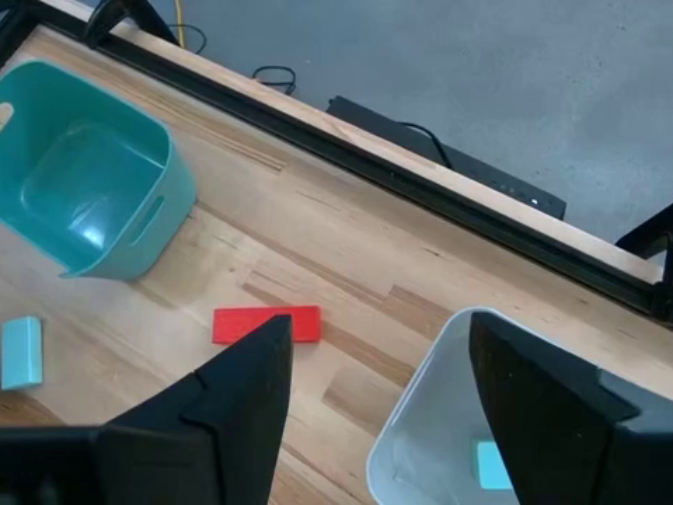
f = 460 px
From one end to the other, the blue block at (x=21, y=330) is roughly 0.062 metres.
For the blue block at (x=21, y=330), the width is 0.034 metres.
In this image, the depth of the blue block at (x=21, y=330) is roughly 0.411 metres.
